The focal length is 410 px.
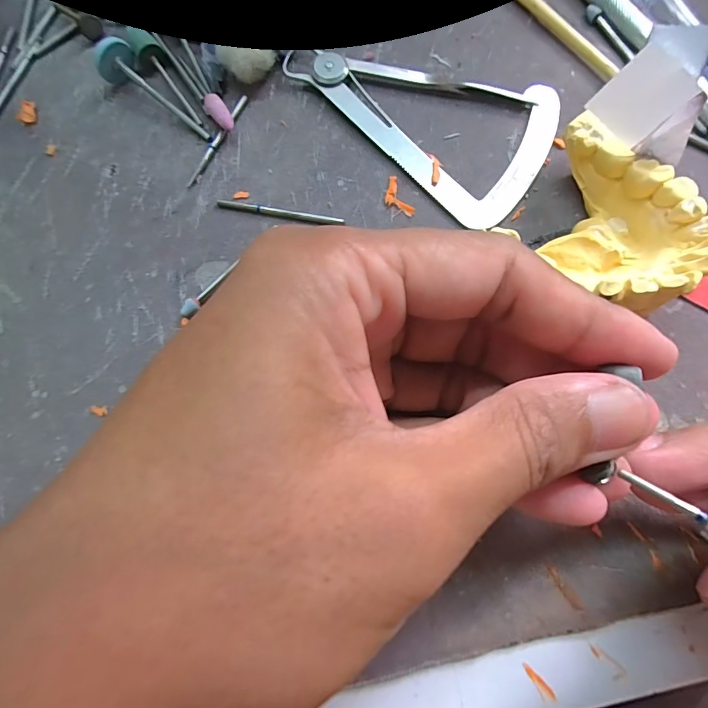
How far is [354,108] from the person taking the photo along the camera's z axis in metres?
0.147

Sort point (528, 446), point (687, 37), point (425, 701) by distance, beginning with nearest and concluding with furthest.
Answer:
point (528, 446) < point (425, 701) < point (687, 37)

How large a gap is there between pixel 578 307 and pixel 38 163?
0.180 m

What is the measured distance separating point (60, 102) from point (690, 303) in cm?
23.2

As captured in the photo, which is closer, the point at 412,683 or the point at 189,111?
the point at 412,683

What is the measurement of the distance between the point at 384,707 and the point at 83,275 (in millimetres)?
159

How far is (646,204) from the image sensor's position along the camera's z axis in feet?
0.401

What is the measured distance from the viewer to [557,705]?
10.9cm

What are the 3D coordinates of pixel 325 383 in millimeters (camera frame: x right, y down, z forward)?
(-5, 5, 67)

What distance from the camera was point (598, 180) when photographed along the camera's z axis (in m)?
0.130

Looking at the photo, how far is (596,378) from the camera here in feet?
0.273

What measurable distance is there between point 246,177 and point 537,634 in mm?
167

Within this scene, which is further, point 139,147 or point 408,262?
point 139,147

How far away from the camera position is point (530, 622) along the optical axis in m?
0.111

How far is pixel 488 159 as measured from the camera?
5.68 inches

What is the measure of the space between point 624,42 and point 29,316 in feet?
0.757

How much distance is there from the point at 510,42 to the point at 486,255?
12.7 centimetres

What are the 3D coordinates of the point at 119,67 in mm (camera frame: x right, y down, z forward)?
(-84, -103, 146)

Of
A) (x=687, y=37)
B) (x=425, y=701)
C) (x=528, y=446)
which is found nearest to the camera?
(x=528, y=446)

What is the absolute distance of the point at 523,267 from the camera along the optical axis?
8.3cm

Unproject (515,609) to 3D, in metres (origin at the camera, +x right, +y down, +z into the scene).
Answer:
(0.044, 0.070, 0.112)

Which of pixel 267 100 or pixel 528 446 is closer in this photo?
pixel 528 446

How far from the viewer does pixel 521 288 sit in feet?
0.273
